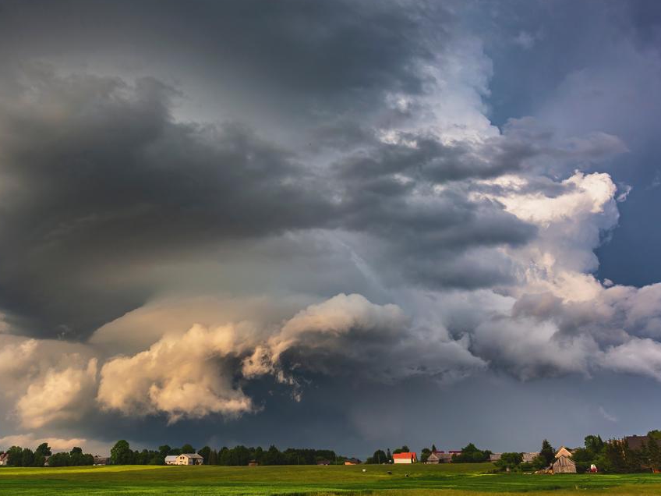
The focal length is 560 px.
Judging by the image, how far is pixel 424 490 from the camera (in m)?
71.5

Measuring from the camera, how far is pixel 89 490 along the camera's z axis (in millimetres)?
66115

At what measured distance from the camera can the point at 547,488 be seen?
257ft

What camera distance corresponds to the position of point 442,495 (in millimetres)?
61201
